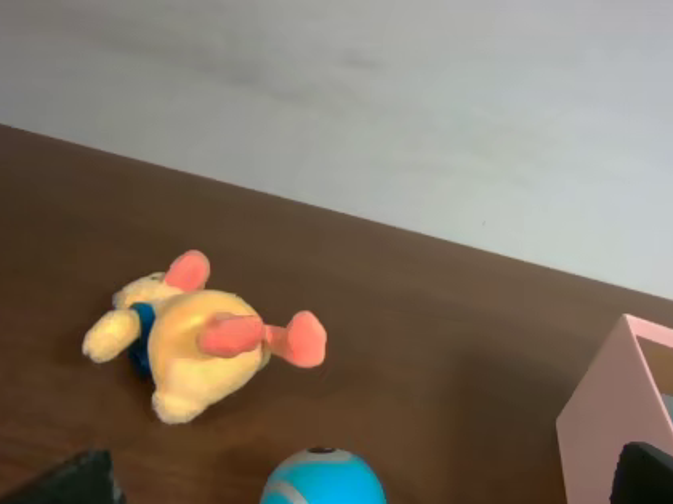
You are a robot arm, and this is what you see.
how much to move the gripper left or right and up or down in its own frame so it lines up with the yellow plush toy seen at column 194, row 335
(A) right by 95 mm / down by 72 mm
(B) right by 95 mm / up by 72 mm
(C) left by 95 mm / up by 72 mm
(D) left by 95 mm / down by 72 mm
(D)
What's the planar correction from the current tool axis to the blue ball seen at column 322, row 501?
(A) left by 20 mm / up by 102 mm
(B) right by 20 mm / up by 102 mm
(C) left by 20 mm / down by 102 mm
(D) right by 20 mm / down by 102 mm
(C)
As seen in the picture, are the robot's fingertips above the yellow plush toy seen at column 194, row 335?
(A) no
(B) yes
(A)
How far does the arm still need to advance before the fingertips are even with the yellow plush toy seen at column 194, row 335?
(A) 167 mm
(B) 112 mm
(A)
